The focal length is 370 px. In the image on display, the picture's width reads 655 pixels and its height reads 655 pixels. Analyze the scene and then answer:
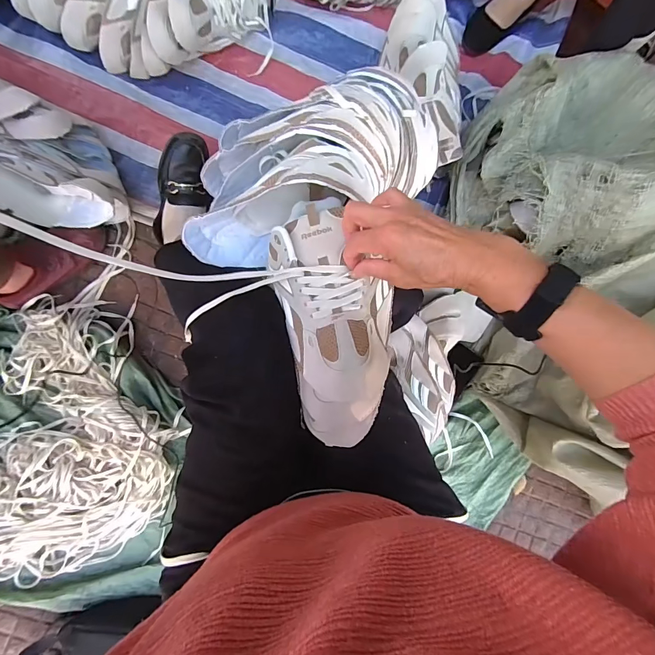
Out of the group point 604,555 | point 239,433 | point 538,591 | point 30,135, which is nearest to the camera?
point 538,591

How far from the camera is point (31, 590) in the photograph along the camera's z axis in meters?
0.683

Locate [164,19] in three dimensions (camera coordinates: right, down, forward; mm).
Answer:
(-288, -543, 642)

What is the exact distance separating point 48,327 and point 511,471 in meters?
1.024

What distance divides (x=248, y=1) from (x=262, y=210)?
517 millimetres

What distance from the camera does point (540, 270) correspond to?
0.993 ft

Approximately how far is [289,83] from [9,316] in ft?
2.468

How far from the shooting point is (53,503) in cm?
67.2

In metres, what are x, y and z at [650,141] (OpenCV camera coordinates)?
(0.562, -0.323, 0.635)

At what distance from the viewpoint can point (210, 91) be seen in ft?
2.575

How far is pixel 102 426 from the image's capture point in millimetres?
699

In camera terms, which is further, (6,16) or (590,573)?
(6,16)

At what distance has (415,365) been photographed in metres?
0.639

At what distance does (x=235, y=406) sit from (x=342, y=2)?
35.22 inches

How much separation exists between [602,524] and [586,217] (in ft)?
1.836

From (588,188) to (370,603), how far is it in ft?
2.278

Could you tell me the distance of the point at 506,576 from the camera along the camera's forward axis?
21.4 centimetres

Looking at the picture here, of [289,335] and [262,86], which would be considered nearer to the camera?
[289,335]

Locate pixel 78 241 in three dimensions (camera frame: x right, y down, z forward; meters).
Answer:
(-0.485, -0.167, 0.711)

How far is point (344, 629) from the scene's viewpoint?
184mm

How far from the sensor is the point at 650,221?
589 mm

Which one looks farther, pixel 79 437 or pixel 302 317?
pixel 79 437

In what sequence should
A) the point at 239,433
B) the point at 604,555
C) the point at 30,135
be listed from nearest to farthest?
the point at 604,555, the point at 239,433, the point at 30,135
